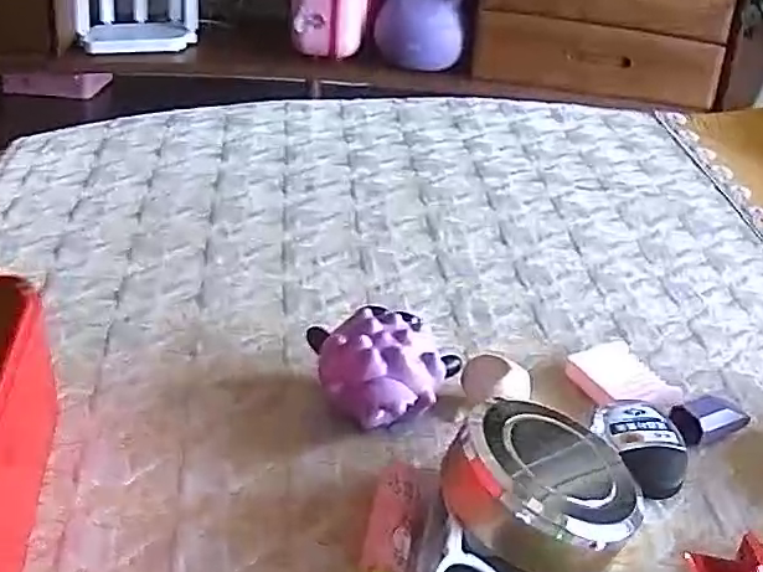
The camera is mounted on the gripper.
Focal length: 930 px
If this photo were cropped to just its left half, would most of the round metal tin @ x=542, y=487 survive the crop? -> no
If some code reports x(the purple spiky toy) < x(the car key @ x=644, y=438) for this photo, which way across the image, left or right, does its x-axis run? -> right
Tap the car key @ x=644, y=438 on its right side, camera view. Does the car key @ x=644, y=438 end up farther or closer, relative to the purple spiky toy? -> closer
Which image half, right or left, should the arm drop a lid in so it shares a side with the round metal tin @ x=542, y=487? -> right
